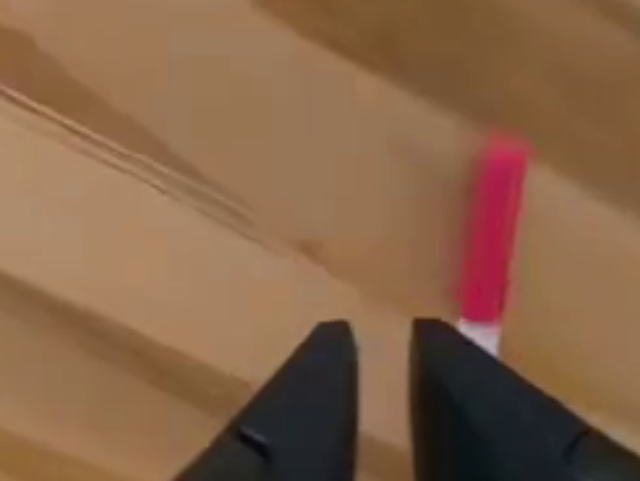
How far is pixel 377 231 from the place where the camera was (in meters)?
0.220

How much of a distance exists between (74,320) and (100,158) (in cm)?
4.5

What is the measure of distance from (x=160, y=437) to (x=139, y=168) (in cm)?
7.8

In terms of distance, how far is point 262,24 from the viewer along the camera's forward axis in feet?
0.648

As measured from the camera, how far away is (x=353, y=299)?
226mm

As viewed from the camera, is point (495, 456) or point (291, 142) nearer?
point (495, 456)

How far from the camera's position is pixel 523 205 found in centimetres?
22.0

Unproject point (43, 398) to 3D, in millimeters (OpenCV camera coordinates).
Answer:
(-75, 43, 230)

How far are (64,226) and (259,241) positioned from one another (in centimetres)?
5.0

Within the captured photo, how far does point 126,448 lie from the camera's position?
0.781ft

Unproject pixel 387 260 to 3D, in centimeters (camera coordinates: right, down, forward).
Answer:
(1.8, 0.5, 22.3)

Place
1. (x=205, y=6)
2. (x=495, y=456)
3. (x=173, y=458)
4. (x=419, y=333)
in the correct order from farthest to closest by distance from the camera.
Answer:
(x=173, y=458), (x=205, y=6), (x=419, y=333), (x=495, y=456)

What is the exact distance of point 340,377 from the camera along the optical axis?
8.8cm

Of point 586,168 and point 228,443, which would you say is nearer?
point 228,443

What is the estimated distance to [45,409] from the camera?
232mm

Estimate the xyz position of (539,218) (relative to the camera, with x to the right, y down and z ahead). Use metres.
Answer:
(0.057, -0.006, 0.222)

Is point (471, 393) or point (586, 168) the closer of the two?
point (471, 393)

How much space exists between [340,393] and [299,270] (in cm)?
13.8

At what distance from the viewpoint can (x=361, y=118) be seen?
0.208 m

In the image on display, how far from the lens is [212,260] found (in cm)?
21.9

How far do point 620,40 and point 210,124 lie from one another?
0.102m

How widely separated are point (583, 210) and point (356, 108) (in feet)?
0.218

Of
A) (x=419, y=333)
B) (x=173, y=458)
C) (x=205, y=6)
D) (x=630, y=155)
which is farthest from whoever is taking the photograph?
(x=173, y=458)
